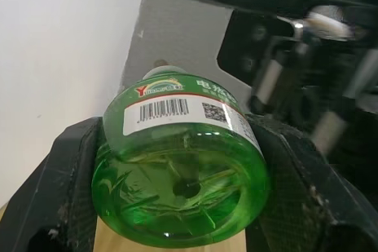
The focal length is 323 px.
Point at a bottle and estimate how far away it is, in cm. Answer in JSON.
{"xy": [178, 172], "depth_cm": 7.4}
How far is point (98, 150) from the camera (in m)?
0.080
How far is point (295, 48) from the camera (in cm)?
11.3
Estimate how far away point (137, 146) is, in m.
0.070
